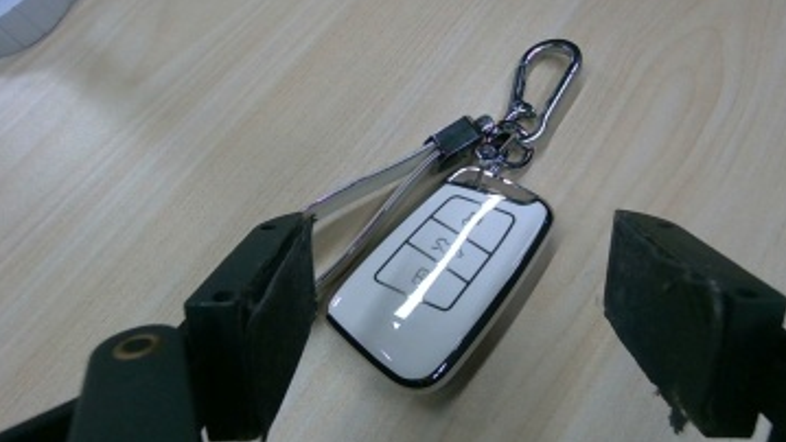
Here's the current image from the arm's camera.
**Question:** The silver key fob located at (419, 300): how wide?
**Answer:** about 1.4 in

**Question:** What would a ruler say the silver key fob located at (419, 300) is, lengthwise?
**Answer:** about 2.6 in

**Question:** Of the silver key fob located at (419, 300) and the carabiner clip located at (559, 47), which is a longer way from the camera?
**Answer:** the carabiner clip

